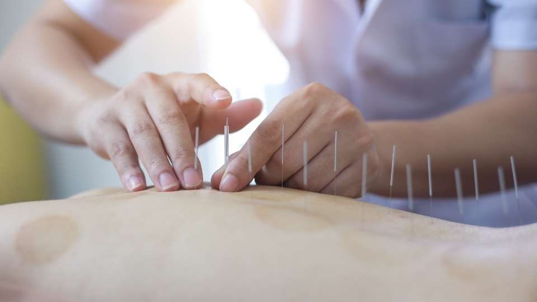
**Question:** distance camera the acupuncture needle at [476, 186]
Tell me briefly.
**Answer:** About 51.0 cm.

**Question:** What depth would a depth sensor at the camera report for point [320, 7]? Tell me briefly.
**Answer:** Roughly 68.3 cm from the viewpoint.

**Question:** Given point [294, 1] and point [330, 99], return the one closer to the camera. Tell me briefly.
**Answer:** Point [330, 99], by the look of it.

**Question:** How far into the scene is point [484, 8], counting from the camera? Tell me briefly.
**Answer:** Close to 68.1 cm.

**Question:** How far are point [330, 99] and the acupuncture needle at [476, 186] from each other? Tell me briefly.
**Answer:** Best guess: 12.3 cm.

